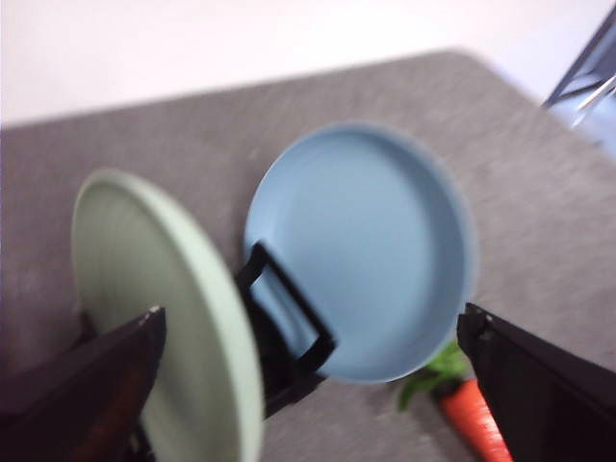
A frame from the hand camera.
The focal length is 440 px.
Q: In the actual world, the green plate located at x=144, y=279 is how far from point x=155, y=219, in centimetres?
A: 5 cm.
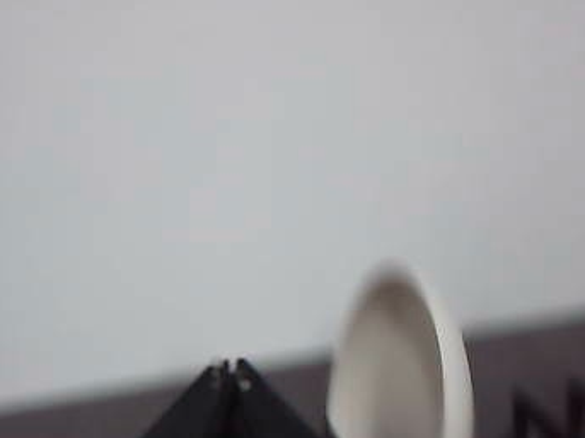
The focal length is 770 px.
Q: In the actual world, point x=45, y=368 is how far from the cream plate located at x=403, y=391, in centimetres?
A: 44 cm.
